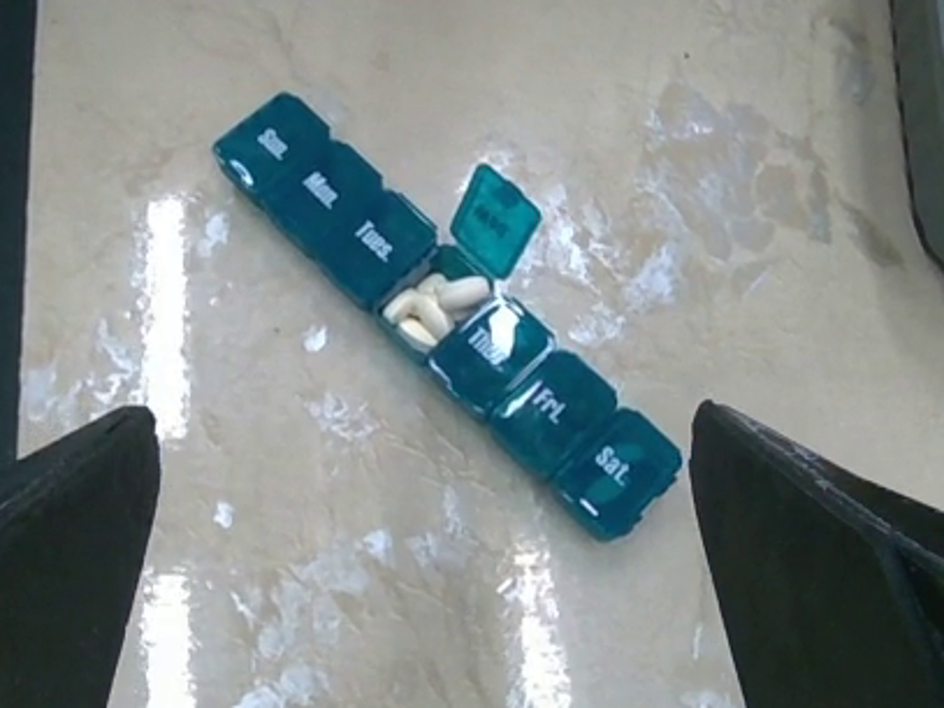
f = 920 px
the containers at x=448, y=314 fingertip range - 7.0 inches
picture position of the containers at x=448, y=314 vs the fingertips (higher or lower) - higher
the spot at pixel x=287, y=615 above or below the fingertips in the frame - below
